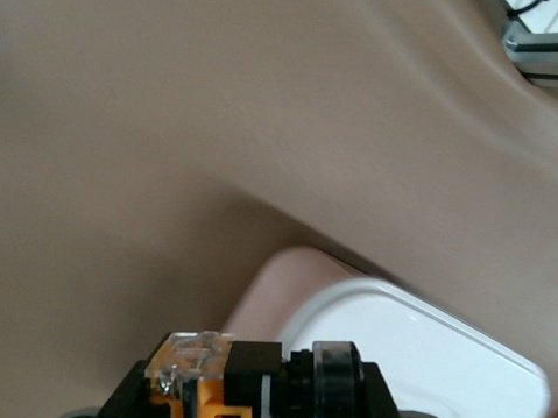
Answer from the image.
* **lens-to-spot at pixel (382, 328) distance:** 348 mm.
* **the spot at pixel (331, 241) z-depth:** 494 mm.
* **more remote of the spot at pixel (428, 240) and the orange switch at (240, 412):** The spot at pixel (428, 240).
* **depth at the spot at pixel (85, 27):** 363 mm.
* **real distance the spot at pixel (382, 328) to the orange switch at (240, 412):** 241 mm.
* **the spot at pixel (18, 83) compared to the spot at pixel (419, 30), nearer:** The spot at pixel (18, 83).
